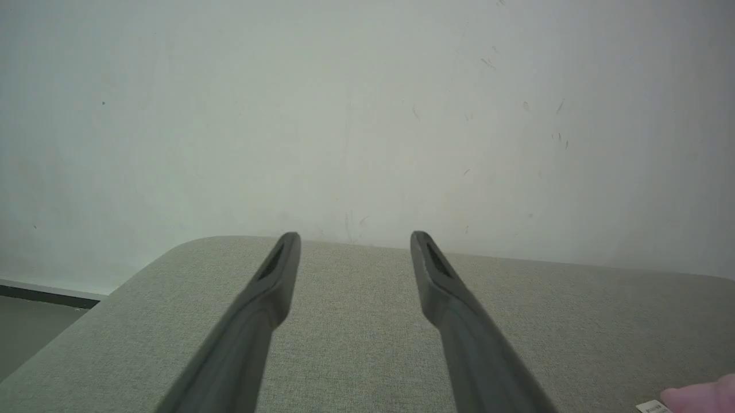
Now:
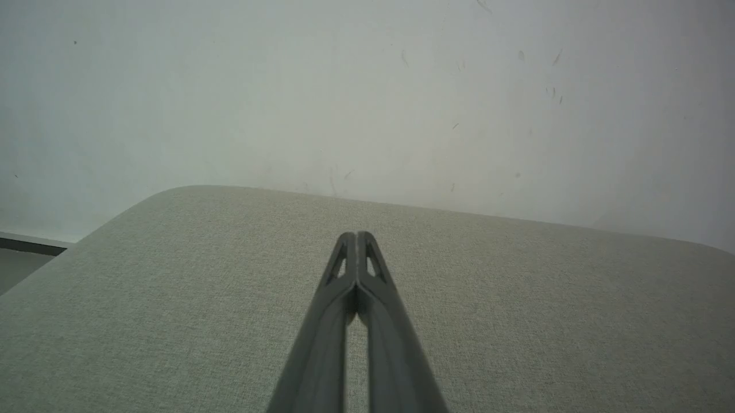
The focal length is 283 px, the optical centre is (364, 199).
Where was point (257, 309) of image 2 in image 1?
[294, 374]
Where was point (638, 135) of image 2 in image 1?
[644, 174]
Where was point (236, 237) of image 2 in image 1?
hidden
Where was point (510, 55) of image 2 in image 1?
[515, 106]
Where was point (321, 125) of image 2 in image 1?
[337, 173]
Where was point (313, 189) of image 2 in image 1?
[328, 234]
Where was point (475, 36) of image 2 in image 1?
[481, 91]
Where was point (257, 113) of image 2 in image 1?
[275, 164]
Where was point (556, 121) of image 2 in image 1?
[563, 164]
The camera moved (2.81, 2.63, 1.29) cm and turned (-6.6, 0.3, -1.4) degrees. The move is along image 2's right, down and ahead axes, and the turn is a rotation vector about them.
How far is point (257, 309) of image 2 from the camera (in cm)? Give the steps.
In image 1: (294, 374)
Lens distortion: small
Without the rotation = (294, 374) rotated by (6.6, -0.3, 1.4) degrees = (293, 330)
Shift in x = 293 - 257 = 36 px
Pixels from centre = 293 - 364 = -71 px
Depth = (focal length * move right - pixels from centre * move ahead) / shift = (283 * 2.81 - (-71) * 1.29) / 36 = (795.23 - (-91.59)) / 36 = 886.82 / 36 = 24.6 cm
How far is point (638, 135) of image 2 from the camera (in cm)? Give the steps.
In image 1: (644, 174)
Lens distortion: too large to triangulate
Depth by eye: about 52.4 cm
